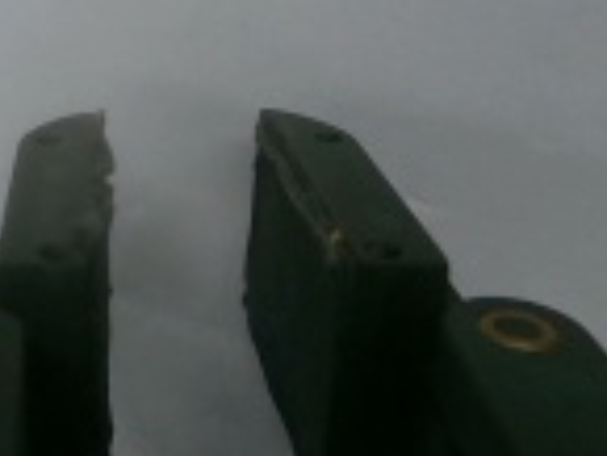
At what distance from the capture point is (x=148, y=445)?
111mm

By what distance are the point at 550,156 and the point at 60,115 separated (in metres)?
0.059

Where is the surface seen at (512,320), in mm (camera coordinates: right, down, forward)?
(16, 7, 78)

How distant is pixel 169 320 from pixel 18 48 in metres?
0.040

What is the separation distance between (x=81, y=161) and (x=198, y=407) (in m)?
0.040

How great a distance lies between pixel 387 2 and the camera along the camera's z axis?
11.5 centimetres

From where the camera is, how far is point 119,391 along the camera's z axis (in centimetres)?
11.2

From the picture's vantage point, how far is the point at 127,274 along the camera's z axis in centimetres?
11.2

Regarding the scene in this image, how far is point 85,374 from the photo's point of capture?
74 mm

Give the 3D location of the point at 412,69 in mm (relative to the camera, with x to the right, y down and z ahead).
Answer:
(13, -19, 115)

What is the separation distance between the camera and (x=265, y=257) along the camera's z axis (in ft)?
0.294

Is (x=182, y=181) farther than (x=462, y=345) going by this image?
Yes

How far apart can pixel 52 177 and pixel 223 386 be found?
41mm

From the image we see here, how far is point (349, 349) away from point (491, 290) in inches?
1.64

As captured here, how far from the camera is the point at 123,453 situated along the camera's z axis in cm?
11.1

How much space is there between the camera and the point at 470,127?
0.376 feet

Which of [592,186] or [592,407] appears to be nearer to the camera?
[592,407]

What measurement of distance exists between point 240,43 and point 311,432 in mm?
53

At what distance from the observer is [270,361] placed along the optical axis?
93 mm

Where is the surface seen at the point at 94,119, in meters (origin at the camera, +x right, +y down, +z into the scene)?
(-0.026, -0.013, 0.109)
